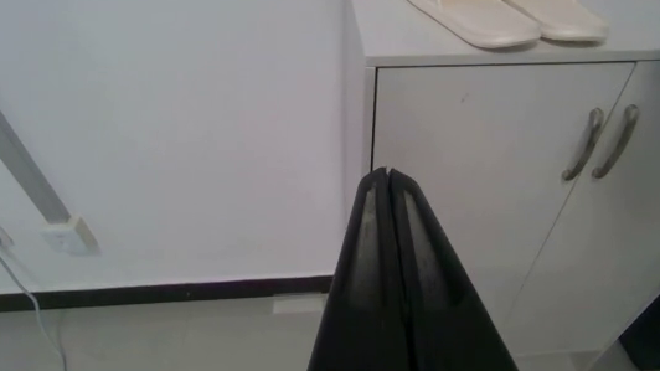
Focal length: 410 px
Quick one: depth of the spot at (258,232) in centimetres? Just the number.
77.9
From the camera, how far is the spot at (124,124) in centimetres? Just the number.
61.9
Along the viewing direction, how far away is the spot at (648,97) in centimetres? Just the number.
35.1
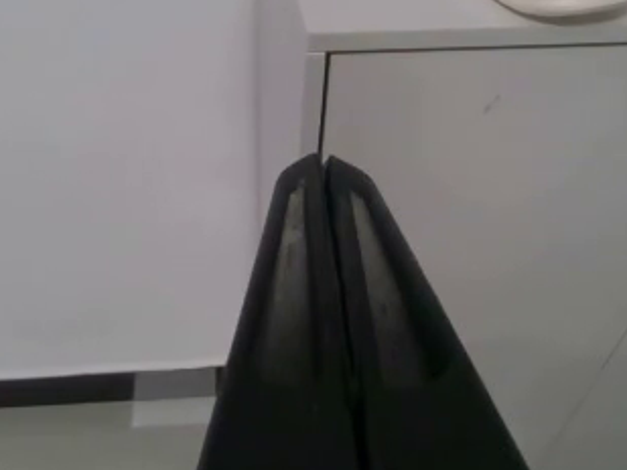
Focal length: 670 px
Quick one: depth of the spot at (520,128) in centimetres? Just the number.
30.9
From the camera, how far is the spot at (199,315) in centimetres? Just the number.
76.1
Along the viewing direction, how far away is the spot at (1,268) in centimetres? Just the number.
66.1
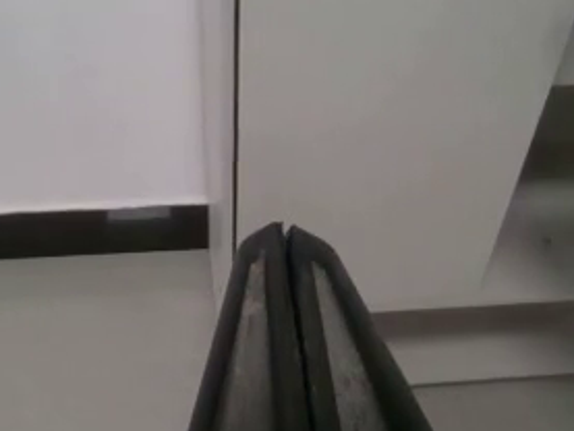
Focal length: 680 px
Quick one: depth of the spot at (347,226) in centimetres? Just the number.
53.1
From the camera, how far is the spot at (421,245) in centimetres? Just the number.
55.9
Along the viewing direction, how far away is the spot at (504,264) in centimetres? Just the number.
64.4
